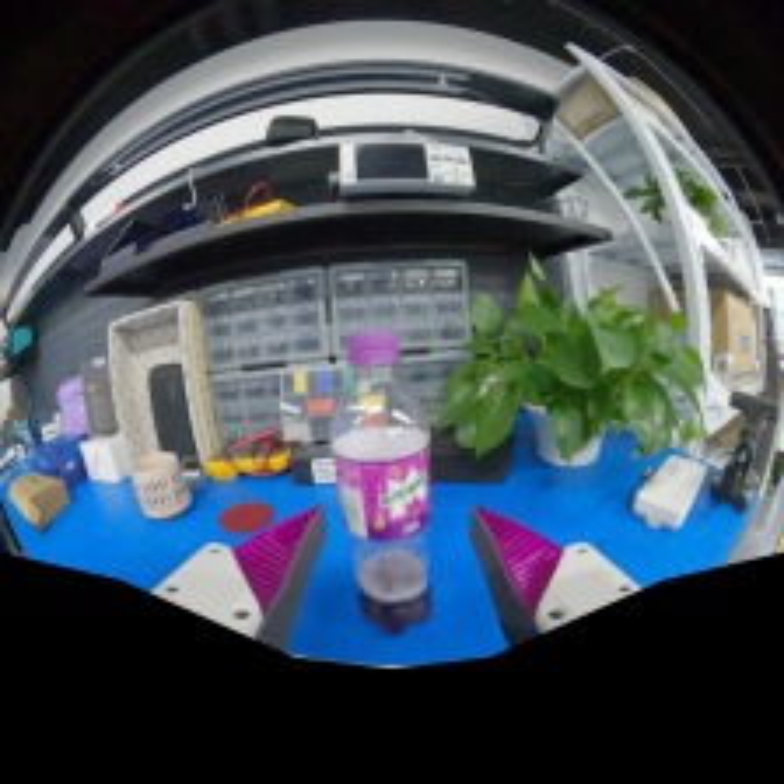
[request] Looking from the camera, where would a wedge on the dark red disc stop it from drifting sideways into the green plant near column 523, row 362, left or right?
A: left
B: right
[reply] B
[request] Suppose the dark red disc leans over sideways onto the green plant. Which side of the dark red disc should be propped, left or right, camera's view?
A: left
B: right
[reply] B
